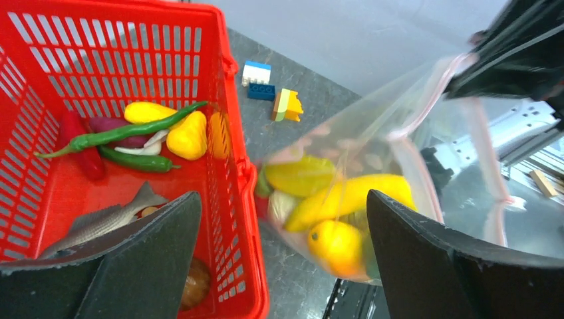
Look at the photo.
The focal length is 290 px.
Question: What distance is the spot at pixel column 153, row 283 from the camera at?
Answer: In this image, the depth of the spot at pixel column 153, row 283 is roughly 95 mm.

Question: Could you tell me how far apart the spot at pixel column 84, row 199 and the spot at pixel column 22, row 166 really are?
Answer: As the crow flies, the spot at pixel column 84, row 199 to the spot at pixel column 22, row 166 is 109 mm.

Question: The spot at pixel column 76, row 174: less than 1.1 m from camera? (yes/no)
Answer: Yes

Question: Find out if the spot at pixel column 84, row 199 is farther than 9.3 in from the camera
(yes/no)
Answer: Yes

